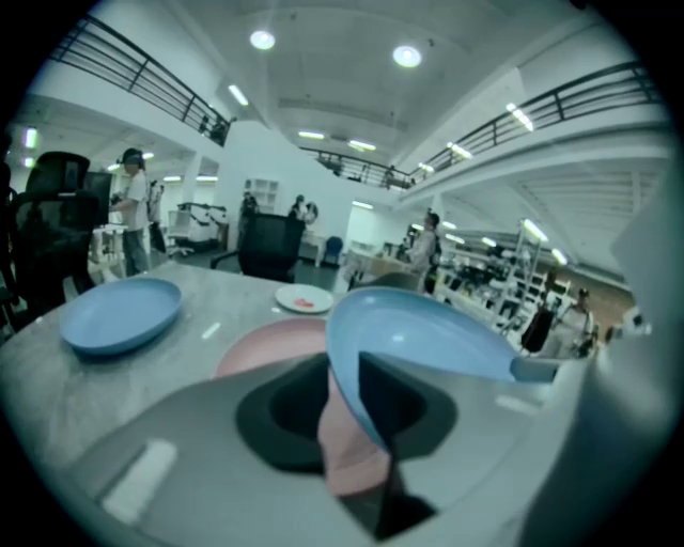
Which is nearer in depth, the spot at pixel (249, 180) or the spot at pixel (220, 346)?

the spot at pixel (220, 346)

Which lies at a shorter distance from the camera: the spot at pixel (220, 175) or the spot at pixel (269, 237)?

the spot at pixel (269, 237)

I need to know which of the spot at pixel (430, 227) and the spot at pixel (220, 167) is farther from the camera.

the spot at pixel (220, 167)

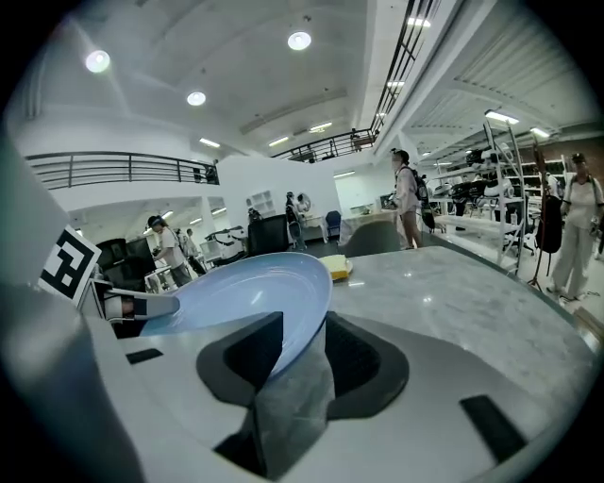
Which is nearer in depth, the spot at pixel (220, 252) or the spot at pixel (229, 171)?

the spot at pixel (220, 252)

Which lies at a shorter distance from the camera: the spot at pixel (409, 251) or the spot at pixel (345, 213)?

the spot at pixel (409, 251)

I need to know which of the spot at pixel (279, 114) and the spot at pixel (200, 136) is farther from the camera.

the spot at pixel (279, 114)

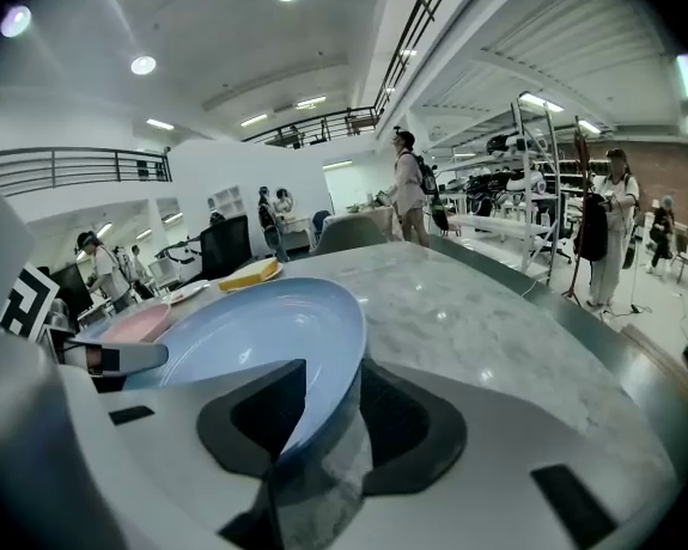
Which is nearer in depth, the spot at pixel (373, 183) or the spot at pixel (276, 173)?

the spot at pixel (276, 173)

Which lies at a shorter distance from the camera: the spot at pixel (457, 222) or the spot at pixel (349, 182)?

the spot at pixel (457, 222)

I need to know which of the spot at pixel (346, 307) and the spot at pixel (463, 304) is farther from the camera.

the spot at pixel (463, 304)

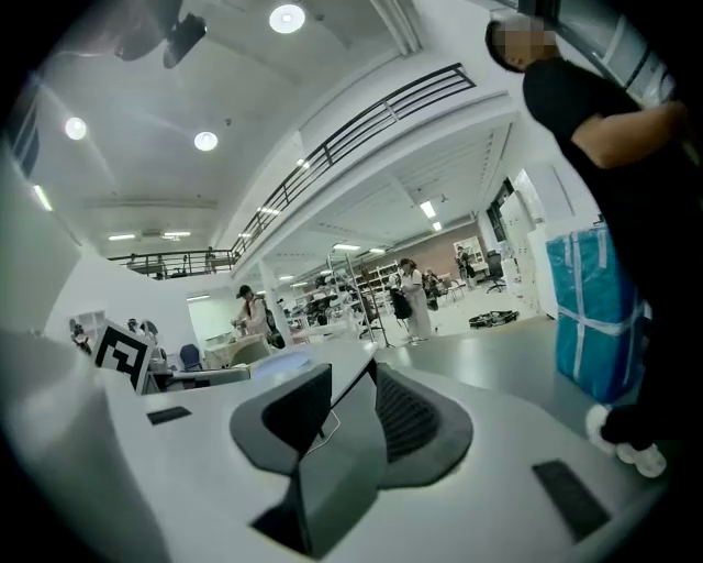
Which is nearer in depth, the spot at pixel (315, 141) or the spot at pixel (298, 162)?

the spot at pixel (315, 141)

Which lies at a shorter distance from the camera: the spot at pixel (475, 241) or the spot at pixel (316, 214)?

the spot at pixel (316, 214)

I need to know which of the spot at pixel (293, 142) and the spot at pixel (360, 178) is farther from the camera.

the spot at pixel (293, 142)

